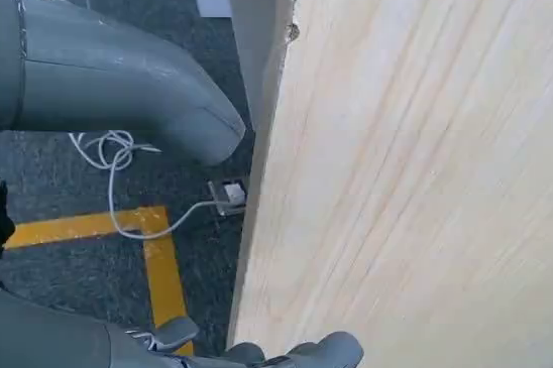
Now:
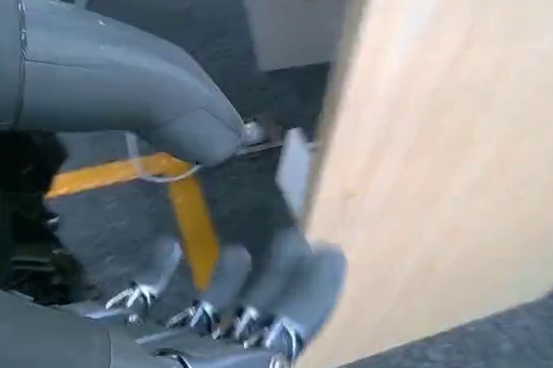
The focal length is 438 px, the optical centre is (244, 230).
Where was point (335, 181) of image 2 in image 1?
[257, 309]
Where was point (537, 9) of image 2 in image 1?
[462, 165]
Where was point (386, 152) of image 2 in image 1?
[312, 284]
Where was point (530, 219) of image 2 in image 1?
[490, 332]
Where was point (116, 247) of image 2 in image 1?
[80, 305]
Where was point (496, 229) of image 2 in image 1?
[454, 341]
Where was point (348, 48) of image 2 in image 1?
[251, 197]
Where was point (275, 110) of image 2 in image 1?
hidden
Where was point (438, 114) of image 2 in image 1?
[366, 251]
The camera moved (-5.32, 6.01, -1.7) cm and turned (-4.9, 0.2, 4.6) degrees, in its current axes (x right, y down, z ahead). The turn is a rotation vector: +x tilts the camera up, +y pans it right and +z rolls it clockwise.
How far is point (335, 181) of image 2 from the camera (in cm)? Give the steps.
Same point in image 1: (257, 309)
Lens distortion: small
Corrected for the turn = (257, 309) rotated by (4.9, -0.2, -4.6) degrees = (260, 270)
Shift in y = 270 − 181 = 89 px
Pixels from centre = 270 − 230 = 40 px
Depth = (focal length × move down − pixels from centre × move ahead) ÷ shift = (438 × 6.01 − 40 × (-1.7)) ÷ 89 = (2632.38 − (-68)) ÷ 89 = 2700.38 ÷ 89 = 30.3 cm
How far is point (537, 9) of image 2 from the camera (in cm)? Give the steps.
Same point in image 1: (462, 165)
Lens distortion: small
Corrected for the turn = (462, 165) rotated by (4.9, -0.2, -4.6) degrees = (457, 109)
Shift in y = 109 − 9 = 100 px
Pixels from centre = 109 − 230 = -121 px
Depth = (focal length × move down − pixels from centre × move ahead) ÷ shift = (438 × 6.01 − (-121) × (-1.7)) ÷ 100 = (2632.38 − 205.7) ÷ 100 = 2426.68 ÷ 100 = 24.3 cm
